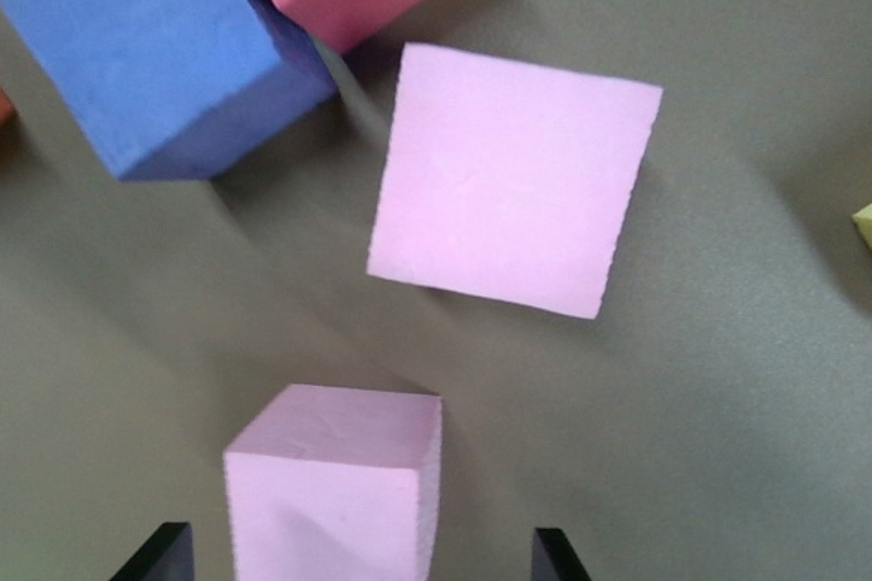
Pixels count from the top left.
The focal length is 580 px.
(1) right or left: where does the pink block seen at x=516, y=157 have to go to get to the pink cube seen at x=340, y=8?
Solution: left
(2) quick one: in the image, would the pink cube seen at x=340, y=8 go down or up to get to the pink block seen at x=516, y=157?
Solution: down
